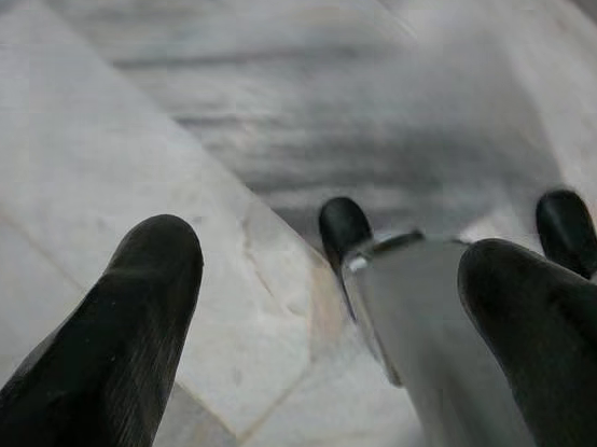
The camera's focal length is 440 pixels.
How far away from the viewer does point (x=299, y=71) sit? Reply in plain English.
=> Around 60.9 centimeters.
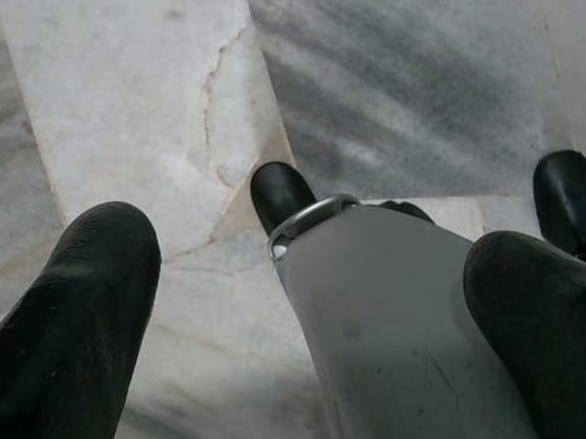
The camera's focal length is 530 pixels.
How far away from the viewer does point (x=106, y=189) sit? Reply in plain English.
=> Around 62.2 centimeters.
